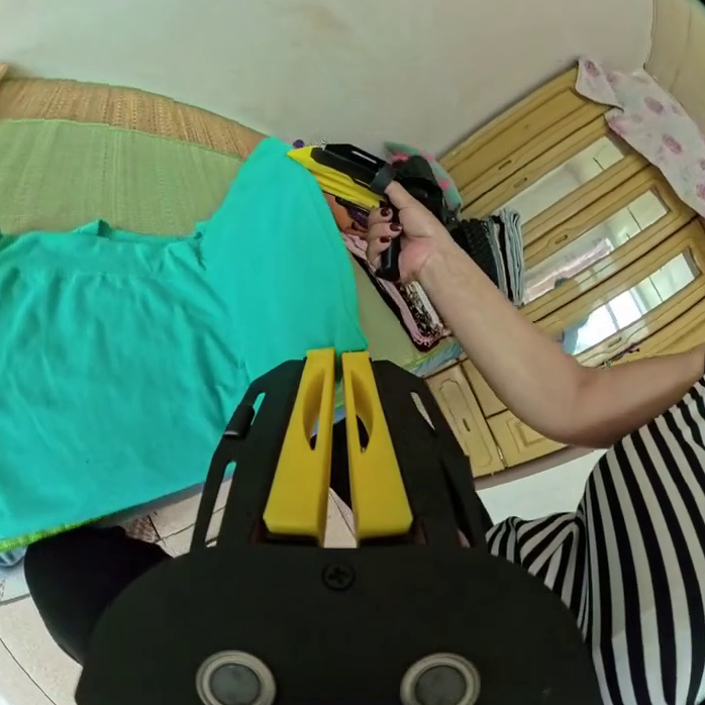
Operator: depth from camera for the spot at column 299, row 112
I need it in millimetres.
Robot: 1170 mm
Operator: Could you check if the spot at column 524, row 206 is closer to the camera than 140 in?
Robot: yes
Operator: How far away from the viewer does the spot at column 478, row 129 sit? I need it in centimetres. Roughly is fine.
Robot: 180 cm
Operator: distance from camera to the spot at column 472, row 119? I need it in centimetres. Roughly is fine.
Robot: 168 cm
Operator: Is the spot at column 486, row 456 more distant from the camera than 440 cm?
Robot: no
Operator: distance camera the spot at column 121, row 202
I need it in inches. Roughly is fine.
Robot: 18 in
